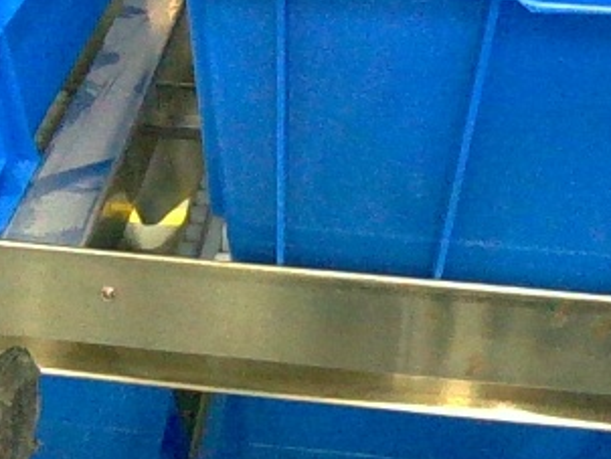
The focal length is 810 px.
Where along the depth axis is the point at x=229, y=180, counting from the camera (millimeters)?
327 mm.
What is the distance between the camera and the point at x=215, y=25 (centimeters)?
Looks like 27.1 cm.
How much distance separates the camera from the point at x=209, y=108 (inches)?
11.9 in or so.
